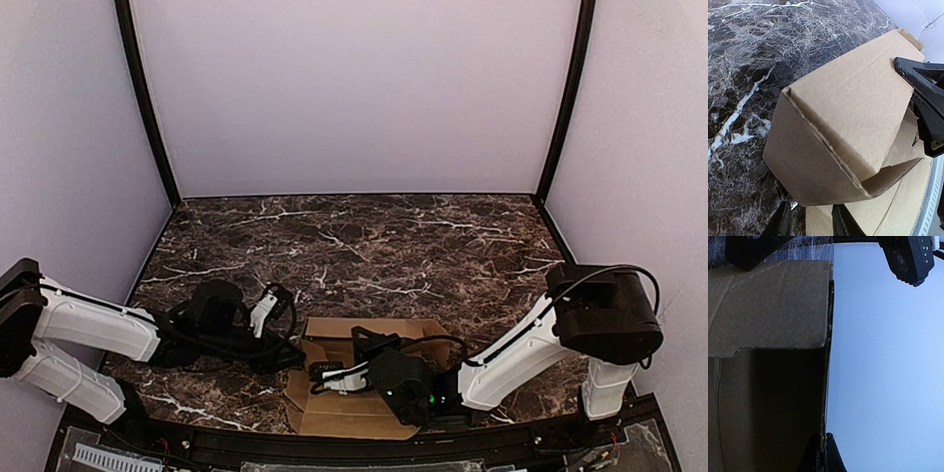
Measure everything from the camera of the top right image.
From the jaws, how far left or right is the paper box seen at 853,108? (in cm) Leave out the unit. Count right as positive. 1.7
